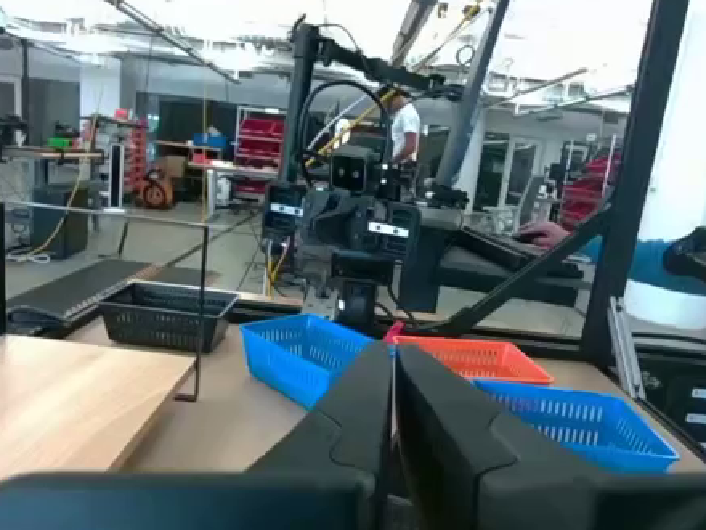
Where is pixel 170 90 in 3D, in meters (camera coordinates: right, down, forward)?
(-1.324, -1.264, 3.759)

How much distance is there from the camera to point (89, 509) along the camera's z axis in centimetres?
3.4

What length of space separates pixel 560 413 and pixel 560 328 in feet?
1.05

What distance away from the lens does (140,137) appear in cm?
380.7

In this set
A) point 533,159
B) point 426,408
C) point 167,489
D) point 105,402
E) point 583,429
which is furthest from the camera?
point 533,159

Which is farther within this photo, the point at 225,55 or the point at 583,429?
the point at 225,55

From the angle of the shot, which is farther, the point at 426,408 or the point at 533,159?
the point at 533,159

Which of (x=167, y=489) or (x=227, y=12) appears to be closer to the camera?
(x=167, y=489)

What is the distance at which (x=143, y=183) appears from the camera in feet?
12.57

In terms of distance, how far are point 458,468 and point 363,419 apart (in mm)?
14

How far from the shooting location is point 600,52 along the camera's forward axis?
134.78 inches

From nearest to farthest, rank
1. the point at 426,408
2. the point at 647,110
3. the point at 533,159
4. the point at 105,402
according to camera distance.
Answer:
the point at 426,408, the point at 105,402, the point at 647,110, the point at 533,159

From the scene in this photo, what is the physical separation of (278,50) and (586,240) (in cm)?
338.3

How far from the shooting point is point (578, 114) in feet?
11.57

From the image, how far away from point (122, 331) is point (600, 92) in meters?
3.67

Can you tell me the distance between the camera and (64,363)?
448mm

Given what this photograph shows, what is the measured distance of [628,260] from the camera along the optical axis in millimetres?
787

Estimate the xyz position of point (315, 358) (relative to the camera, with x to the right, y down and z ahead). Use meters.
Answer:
(-0.044, 0.109, 0.605)

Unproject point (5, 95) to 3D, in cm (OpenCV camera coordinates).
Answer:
(-252.4, -123.0, 372.0)

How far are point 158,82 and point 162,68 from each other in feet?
0.35

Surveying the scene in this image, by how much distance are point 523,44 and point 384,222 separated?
3.36 metres

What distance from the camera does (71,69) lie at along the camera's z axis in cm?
372.9

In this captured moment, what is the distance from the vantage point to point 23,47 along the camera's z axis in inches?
143.71
